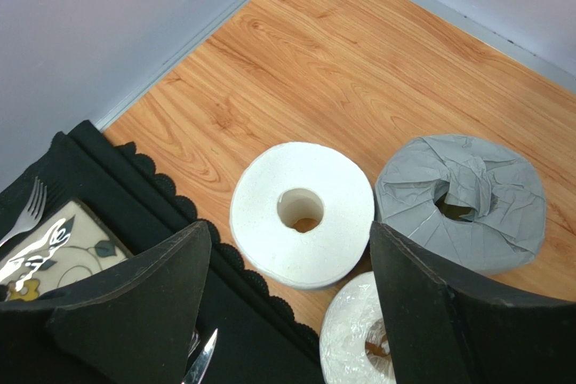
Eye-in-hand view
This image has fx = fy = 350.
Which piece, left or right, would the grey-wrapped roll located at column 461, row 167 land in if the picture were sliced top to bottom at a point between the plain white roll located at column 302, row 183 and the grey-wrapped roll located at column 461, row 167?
right
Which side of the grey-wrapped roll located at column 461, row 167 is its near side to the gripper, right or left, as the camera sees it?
left
